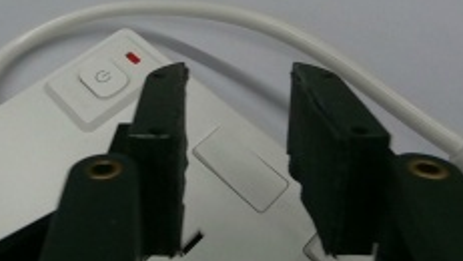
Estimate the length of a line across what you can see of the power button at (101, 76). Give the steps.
Real span ≈ 1.2 cm
Endpoints: (89, 89), (113, 65)
Span in the image = √((113 − 89)² + (89 − 65)²) = 34 px
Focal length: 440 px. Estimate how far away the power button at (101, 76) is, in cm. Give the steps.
Distance from the camera = focal length × real span / span in the image = 440 × 1.2 / 34 = 15.5 cm
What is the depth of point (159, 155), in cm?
7.4
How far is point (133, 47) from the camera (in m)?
0.17
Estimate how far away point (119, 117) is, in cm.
14.7
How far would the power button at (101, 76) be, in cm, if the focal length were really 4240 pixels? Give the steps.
Distance from the camera = focal length × real span / span in the image = 4240 × 1.2 / 34 = 149.6 cm
